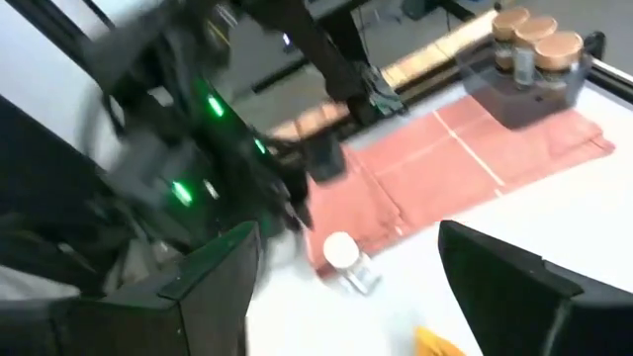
- forward TCP travel left to the white-lidded jar at (346, 257): 27 cm
- in-hand camera vertical offset from the tool axis to the white-lidded jar at (346, 257): 19 cm down
